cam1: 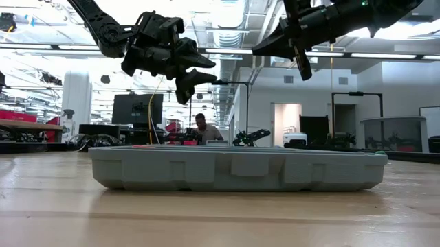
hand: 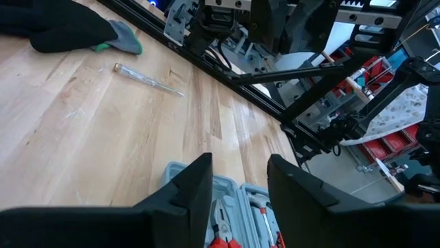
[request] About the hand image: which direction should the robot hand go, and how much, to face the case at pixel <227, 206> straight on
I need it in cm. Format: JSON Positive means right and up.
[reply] {"right_cm": 0, "up_cm": -15}
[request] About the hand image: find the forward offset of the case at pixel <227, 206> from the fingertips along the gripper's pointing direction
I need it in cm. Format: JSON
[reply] {"result_cm": 16}
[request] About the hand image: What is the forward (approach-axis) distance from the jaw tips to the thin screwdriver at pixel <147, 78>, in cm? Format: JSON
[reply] {"result_cm": 30}
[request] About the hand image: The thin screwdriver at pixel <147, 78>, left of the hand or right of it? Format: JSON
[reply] {"result": "left"}
